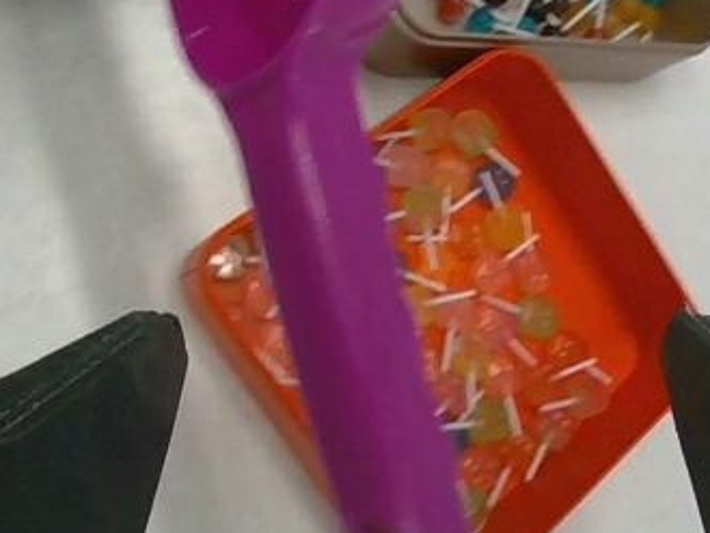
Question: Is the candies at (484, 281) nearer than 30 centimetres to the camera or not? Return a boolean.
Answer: False

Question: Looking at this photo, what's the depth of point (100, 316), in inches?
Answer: 14.4

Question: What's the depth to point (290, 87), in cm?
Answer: 16.1

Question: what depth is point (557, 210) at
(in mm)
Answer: 434

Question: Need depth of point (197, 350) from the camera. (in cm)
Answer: 37.5

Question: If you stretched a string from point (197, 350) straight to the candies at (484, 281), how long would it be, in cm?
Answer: 14.0

